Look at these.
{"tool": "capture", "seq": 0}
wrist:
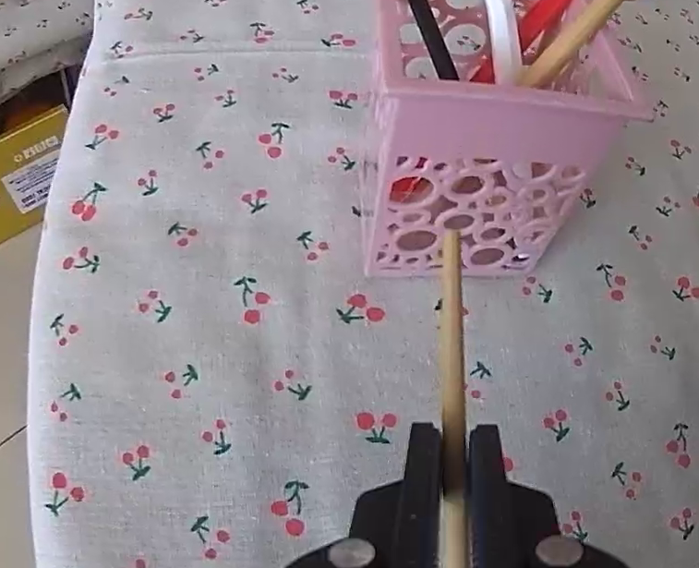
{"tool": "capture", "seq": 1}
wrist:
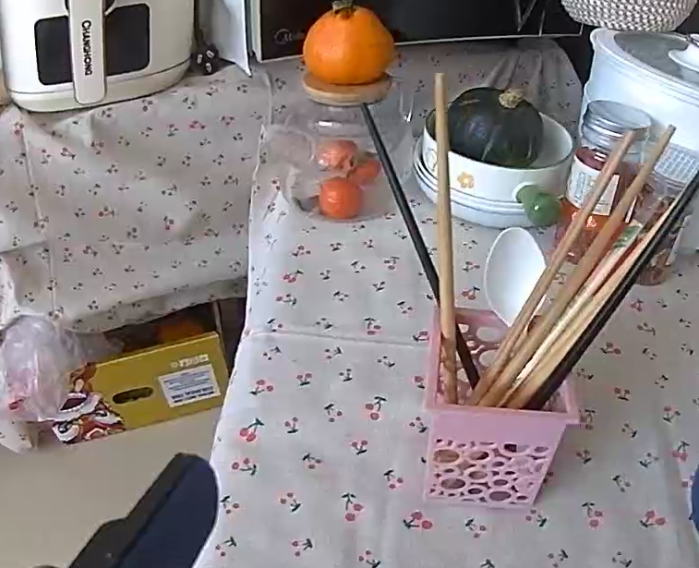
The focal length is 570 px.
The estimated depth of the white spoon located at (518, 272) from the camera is 30.3 cm.
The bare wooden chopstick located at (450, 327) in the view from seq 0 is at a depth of 13.7 cm.
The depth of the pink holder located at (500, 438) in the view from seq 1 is 27.5 cm.
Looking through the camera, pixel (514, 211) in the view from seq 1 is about 50.0 cm away.
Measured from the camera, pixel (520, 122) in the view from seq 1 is 50.6 cm away.
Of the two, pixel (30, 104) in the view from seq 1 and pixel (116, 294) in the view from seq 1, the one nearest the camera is pixel (30, 104) in the view from seq 1.
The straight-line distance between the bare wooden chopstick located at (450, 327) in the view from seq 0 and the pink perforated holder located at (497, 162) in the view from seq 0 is 5.8 cm.
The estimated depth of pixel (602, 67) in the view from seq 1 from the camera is 47.8 cm.
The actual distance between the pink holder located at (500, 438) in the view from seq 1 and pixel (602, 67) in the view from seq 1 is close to 38.8 cm.
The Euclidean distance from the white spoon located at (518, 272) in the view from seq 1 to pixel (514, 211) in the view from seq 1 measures 21.4 cm.
